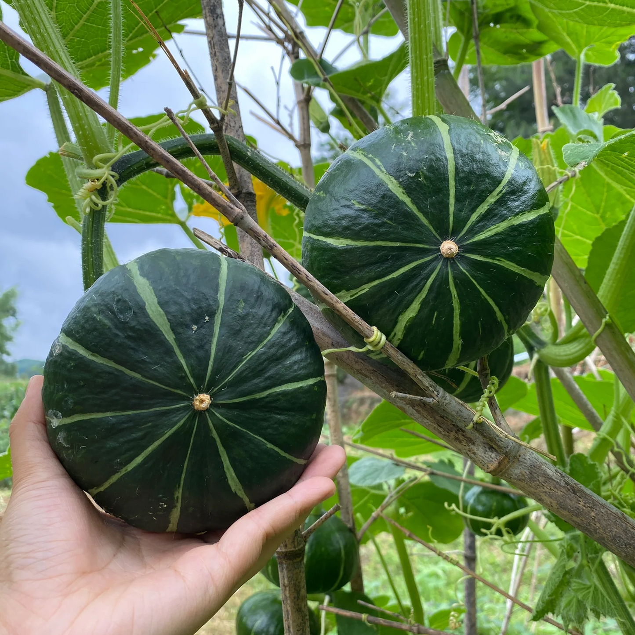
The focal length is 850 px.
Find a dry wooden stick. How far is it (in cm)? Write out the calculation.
Position in the image: (433, 470)
Edge pixels: (344, 441), (517, 493)
Size in the image = √((517 − 344)² + (493 − 441)²) = 181 px
Real size ≈ 16.7 cm
Depth = focal length × real size / size in the image = 850 × 16.7 / 181 = 78.4 cm
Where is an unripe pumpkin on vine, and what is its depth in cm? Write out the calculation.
Position in the image: (183, 392)
Edge pixels: (90, 493), (281, 287)
Size in the image = √((281 − 90)² + (493 − 287)²) = 281 px
Real size ≈ 16.6 cm
Depth = focal length × real size / size in the image = 850 × 16.6 / 281 = 50.2 cm
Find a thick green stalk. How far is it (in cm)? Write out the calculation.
Position in the image: (549, 411)
Edge pixels: (537, 361), (559, 465)
Size in the image = √((559 − 537)² + (465 − 361)²) = 106 px
Real size ≈ 8.5 cm
Depth = focal length × real size / size in the image = 850 × 8.5 / 106 = 68.2 cm
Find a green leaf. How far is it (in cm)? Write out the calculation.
Position in the image: (583, 37)
Edge pixels: (538, 21), (616, 48)
Size in the image = √((616 − 538)² + (48 − 21)²) = 83 px
Real size ≈ 7.5 cm
Depth = focal length × real size / size in the image = 850 × 7.5 / 83 = 76.8 cm
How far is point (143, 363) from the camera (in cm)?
49.6
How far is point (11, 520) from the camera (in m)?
0.521
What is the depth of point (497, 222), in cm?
50.8
